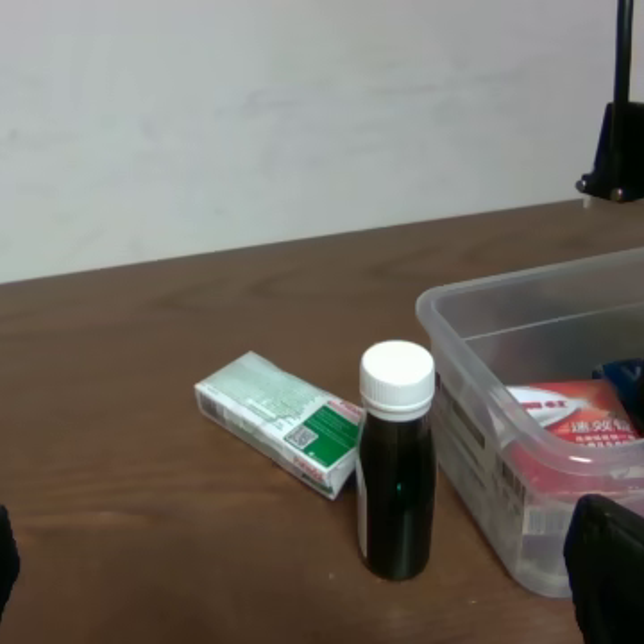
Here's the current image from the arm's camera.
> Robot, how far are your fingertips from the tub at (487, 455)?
The gap from the gripper tips to the tub at (487, 455) is around 18.7 centimeters.
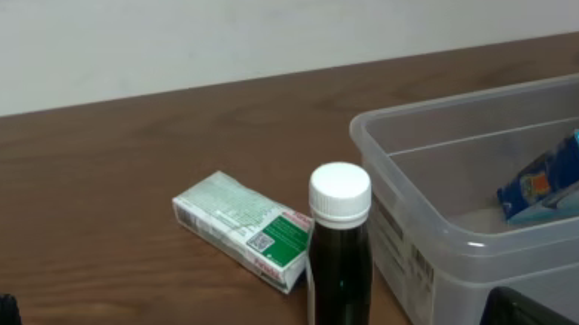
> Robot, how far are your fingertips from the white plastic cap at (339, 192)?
The gap from the gripper tips to the white plastic cap at (339, 192) is around 13.9 centimeters.
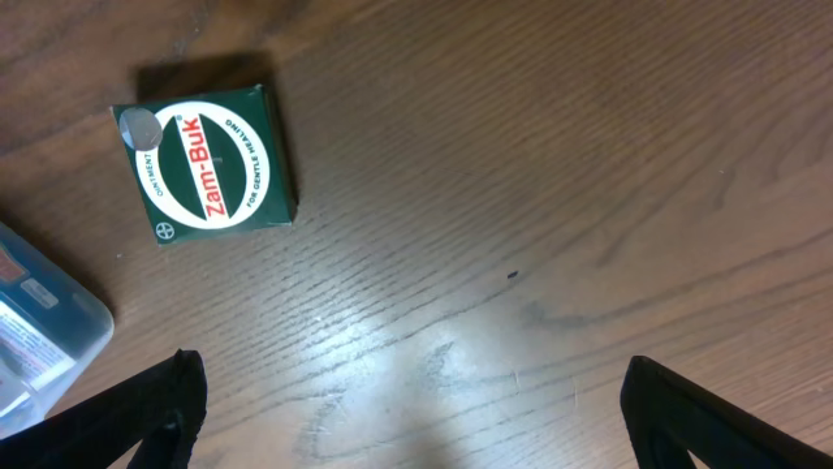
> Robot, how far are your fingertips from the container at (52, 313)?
The gap from the gripper tips to the container at (52, 313) is around 20.4 centimeters.
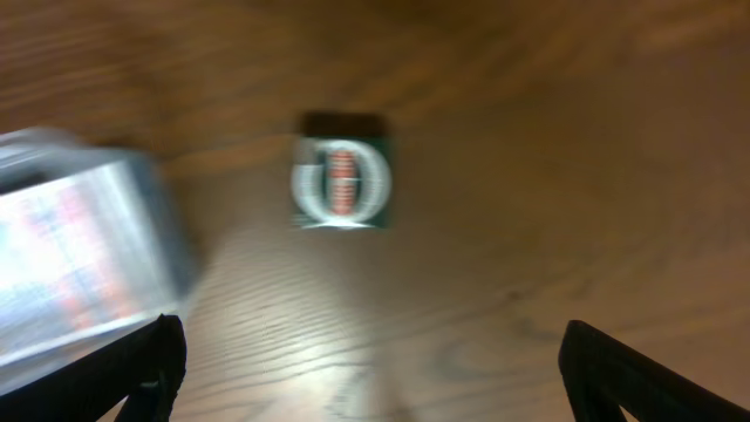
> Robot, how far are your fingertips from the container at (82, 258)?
The gap from the gripper tips to the container at (82, 258) is around 23.1 centimeters.
